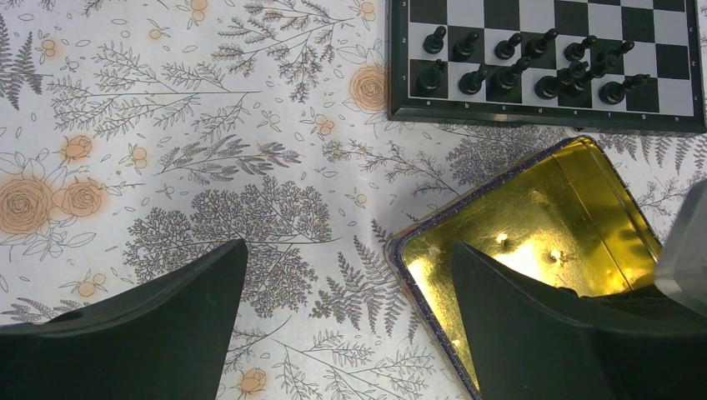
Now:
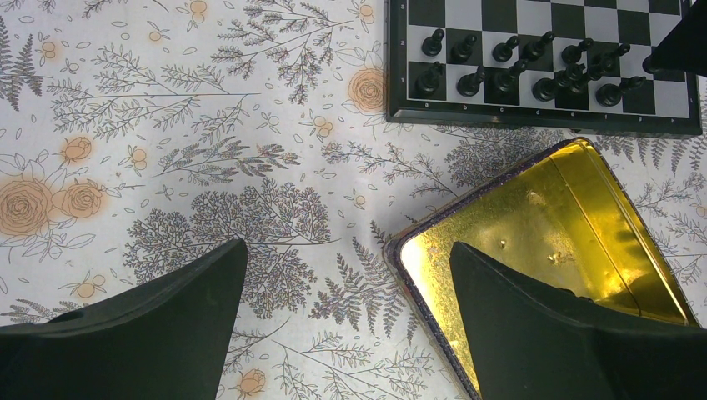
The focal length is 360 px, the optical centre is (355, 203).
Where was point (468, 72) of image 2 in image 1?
[470, 69]
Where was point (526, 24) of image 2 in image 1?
[529, 21]
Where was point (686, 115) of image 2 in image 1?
[690, 113]
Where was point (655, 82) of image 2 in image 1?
[659, 79]
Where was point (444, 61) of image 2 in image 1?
[446, 58]
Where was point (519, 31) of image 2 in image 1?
[522, 28]
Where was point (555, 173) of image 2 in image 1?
[558, 172]
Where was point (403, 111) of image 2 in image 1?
[405, 109]
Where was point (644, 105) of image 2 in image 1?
[648, 103]
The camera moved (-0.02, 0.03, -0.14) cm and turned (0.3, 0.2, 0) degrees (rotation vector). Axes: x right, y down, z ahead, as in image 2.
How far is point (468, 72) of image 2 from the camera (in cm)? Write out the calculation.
Same point in image 1: (470, 69)
Lens distortion: small
Without the rotation = (470, 69) rotated by (-0.3, -0.2, 0) degrees = (468, 71)
Disparity in y = 71 − 72 = -1 px, too small to triangulate
Depth ≈ 29.4 cm
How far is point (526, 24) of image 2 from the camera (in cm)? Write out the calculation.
Same point in image 1: (529, 21)
Lens distortion: small
Without the rotation = (529, 21) rotated by (-0.3, -0.2, 0) degrees = (527, 24)
Disparity in x = 527 − 526 = 1 px, too small to triangulate
Depth ≈ 30.3 cm
